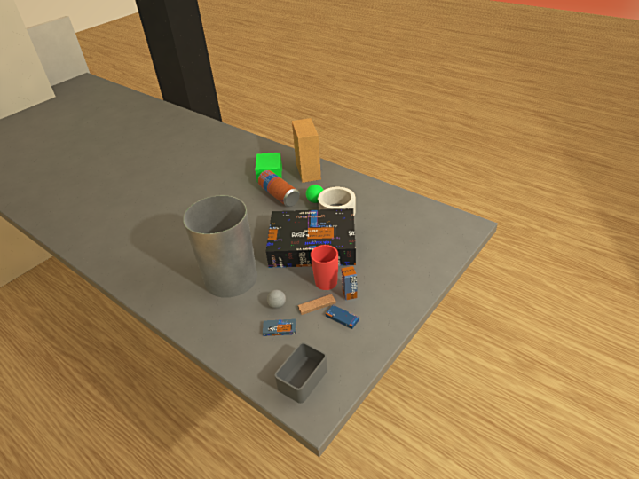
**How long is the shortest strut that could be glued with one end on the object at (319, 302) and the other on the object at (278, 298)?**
~28 mm

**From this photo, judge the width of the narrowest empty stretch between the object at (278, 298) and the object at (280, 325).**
~30 mm

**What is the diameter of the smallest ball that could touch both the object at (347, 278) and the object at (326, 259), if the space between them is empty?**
~17 mm

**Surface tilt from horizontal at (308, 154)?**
~90 degrees

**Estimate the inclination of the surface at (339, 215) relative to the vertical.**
~90 degrees

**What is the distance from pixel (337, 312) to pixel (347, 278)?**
~75 mm

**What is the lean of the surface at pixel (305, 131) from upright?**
~89 degrees

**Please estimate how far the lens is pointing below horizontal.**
~41 degrees

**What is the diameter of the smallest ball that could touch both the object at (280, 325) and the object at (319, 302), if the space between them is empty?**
~20 mm

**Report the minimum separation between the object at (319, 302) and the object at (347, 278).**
~22 mm

